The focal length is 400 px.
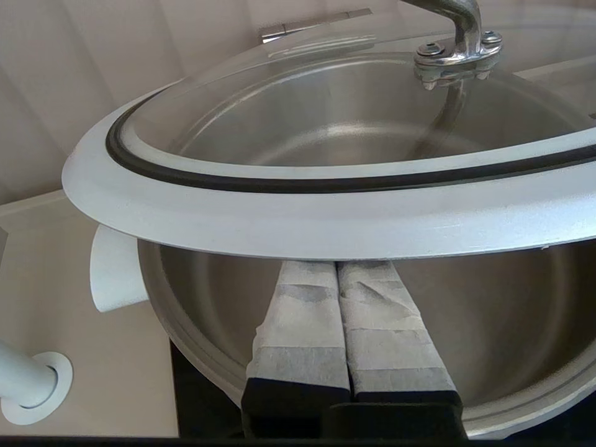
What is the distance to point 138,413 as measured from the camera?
32.1 cm

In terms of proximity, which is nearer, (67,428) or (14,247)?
(67,428)

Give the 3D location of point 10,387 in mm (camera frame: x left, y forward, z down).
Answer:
(216, 302, 123)

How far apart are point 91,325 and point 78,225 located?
0.431ft

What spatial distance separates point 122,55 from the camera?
37.0cm

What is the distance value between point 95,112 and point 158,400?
0.28m

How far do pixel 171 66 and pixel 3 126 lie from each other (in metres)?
0.17

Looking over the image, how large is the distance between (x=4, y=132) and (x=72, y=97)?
80 millimetres

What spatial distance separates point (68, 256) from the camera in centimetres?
42.6

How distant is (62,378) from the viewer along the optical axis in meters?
0.34

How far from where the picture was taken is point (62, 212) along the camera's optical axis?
0.45 meters

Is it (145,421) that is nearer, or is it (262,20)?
(145,421)

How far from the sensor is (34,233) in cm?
45.1

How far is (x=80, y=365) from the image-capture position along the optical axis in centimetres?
35.0

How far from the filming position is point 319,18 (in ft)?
1.30

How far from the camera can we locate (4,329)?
37.9cm

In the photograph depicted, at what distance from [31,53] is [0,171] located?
0.14 metres

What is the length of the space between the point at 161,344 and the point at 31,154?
0.24 m

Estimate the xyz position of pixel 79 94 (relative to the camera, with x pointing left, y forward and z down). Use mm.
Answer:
(207, 385, -123)

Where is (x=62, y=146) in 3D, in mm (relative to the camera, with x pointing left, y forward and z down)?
(244, 421, -80)
